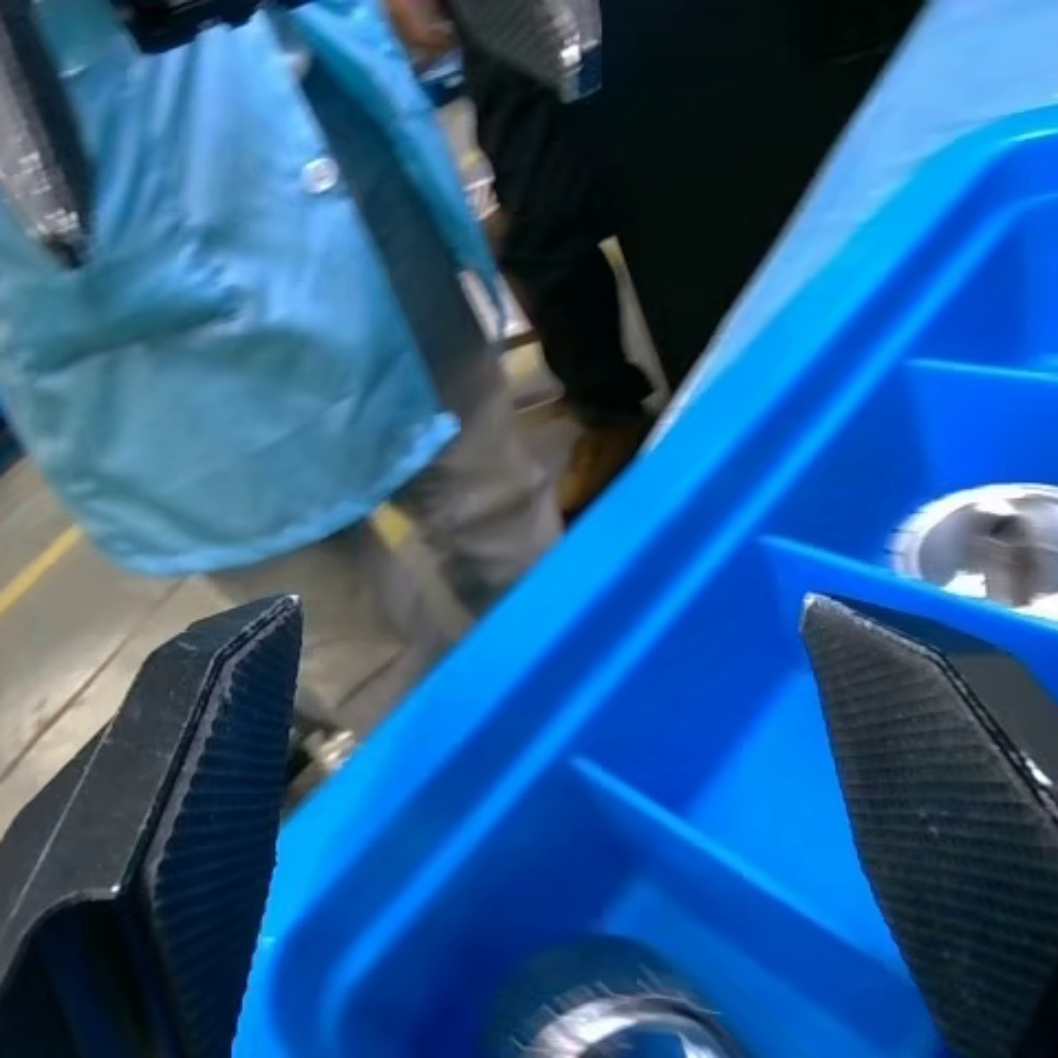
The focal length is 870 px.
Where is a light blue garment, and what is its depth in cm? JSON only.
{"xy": [219, 391], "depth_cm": 55.1}
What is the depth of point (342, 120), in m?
0.57
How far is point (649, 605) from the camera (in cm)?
14.2
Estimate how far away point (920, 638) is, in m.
0.08
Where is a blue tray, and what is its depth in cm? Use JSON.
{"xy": [609, 765], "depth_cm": 13.9}
